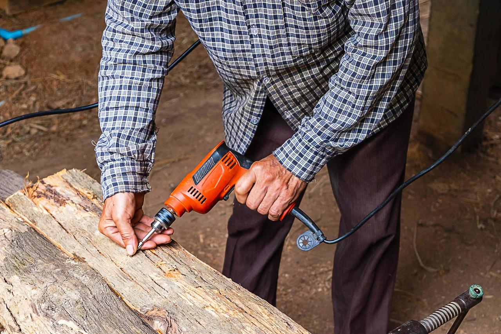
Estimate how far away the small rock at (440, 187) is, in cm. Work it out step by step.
Opposite edges: (429, 184), (449, 190)
Real size ≈ 13.3 cm
Apparent size = √((449 - 429)² + (190 - 184)²) = 21 px
Focal length ≈ 530 px
Distance from the camera = focal length · real size / apparent size = 530 · 13.3 / 21 = 335.7 cm
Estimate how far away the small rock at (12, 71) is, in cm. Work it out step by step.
Opposite edges: (1, 74), (24, 69)
Real size ≈ 21.5 cm
Apparent size = √((24 - 1)² + (74 - 69)²) = 24 px
Distance from the camera = focal length · real size / apparent size = 530 · 21.5 / 24 = 474.8 cm
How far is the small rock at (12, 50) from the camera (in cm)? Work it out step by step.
Opposite edges: (16, 43), (4, 58)
Real size ≈ 17.9 cm
Apparent size = √((16 - 4)² + (58 - 43)²) = 19 px
Distance from the camera = focal length · real size / apparent size = 530 · 17.9 / 19 = 499.3 cm
